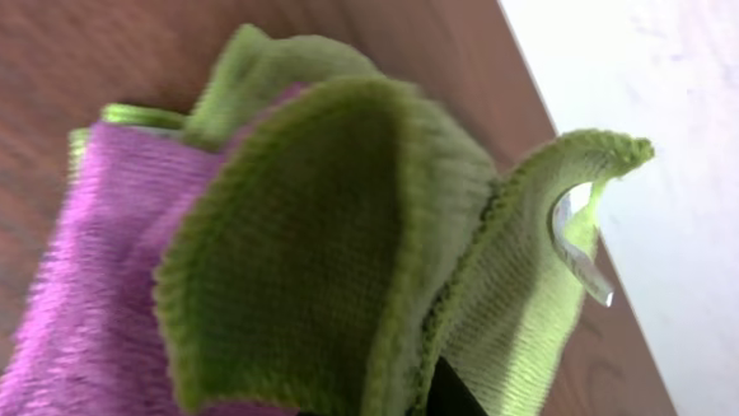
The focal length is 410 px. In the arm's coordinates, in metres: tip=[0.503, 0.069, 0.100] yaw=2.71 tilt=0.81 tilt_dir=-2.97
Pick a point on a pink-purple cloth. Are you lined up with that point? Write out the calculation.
Pink-purple cloth: at (83, 405)
Where the gripper would land, going straight down: (218, 302)
Offset right in the picture ≈ -0.049 m
Offset up in the picture ≈ -0.022 m
Picture right, in the arm's axes = (cos(yaw), sin(yaw)) = (cos(2.71), sin(2.71)) = (-0.908, 0.418)
Picture up, in the arm's axes = (-sin(yaw), cos(yaw)) = (-0.418, -0.908)
Move = offset right × picture right + offset up × picture up = -0.049 × (-0.908, 0.418) + (-0.022) × (-0.418, -0.908) = (0.054, -0.001) m
Goal = tip + move = (0.503, 0.069) + (0.054, -0.001) = (0.557, 0.068) m
Length of the move = √(0.054² + (-0.001)²) = 0.054 m
Lined up (within 0.02 m)? 0.054 ≥ 0.02, so no
